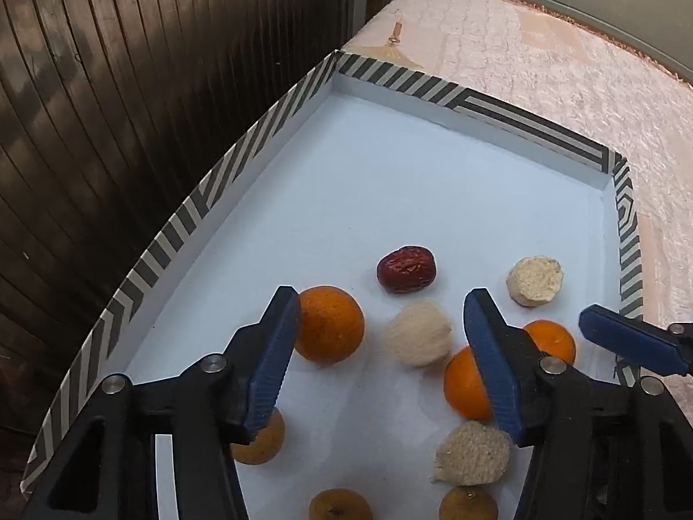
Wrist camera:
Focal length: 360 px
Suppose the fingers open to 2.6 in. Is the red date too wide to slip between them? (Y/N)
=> N
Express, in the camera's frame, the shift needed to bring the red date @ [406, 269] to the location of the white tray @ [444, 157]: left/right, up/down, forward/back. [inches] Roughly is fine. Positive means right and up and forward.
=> 1, 2, 3
